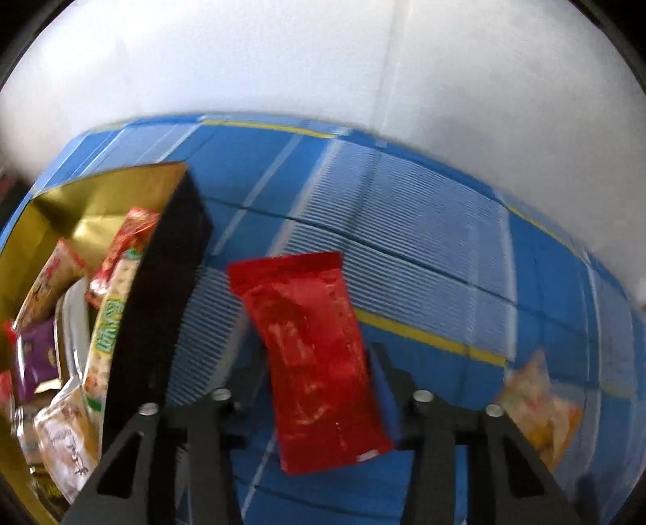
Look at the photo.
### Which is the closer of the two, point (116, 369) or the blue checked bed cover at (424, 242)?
Point (116, 369)

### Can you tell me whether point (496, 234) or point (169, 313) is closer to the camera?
Point (169, 313)

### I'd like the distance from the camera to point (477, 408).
114 millimetres

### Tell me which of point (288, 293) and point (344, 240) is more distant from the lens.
Point (344, 240)

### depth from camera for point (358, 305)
139 millimetres

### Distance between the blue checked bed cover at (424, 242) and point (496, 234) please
81 millimetres

